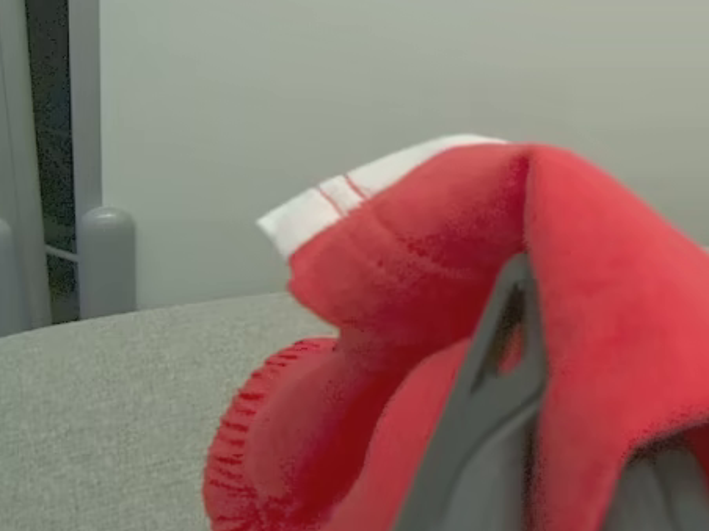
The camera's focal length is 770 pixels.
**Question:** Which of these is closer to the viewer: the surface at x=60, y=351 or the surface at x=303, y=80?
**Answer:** surface at x=60, y=351

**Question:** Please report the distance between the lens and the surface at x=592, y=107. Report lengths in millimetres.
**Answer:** 718

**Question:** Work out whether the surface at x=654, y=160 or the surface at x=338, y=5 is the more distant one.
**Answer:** surface at x=654, y=160

